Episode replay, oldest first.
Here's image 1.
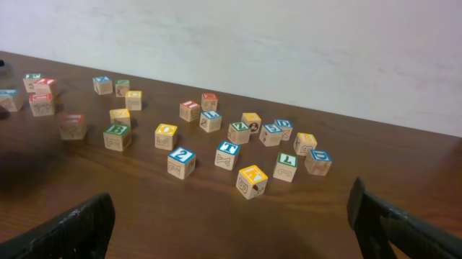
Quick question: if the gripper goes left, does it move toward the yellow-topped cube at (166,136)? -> Yes
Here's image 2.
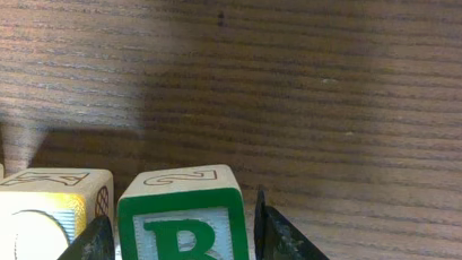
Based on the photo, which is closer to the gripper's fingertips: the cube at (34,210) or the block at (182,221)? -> The block
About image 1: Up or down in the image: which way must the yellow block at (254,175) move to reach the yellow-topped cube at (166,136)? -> Up
